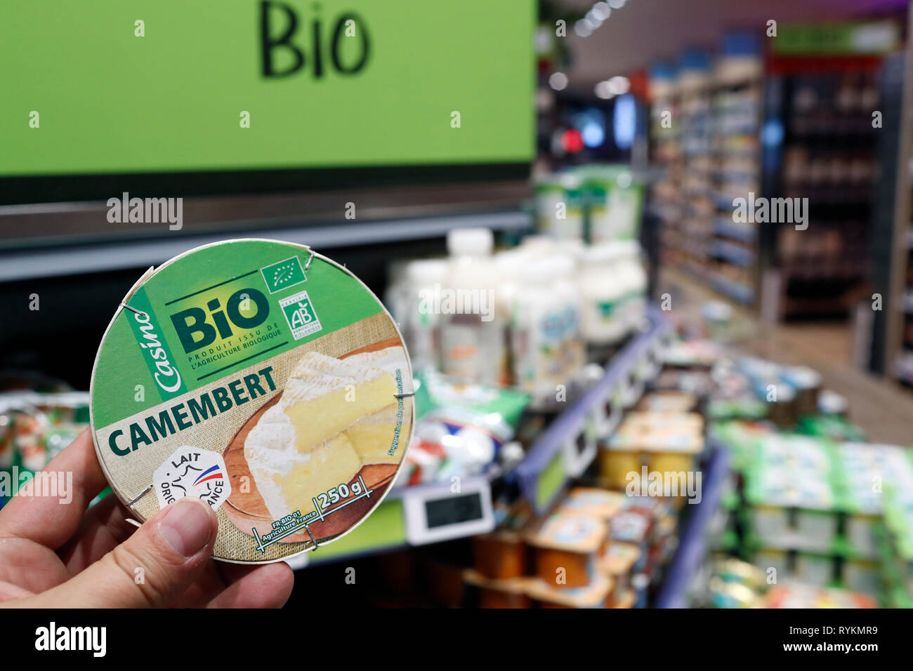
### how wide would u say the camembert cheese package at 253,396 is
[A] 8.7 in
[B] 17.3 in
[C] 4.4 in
C

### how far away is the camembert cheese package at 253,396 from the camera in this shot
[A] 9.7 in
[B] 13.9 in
B

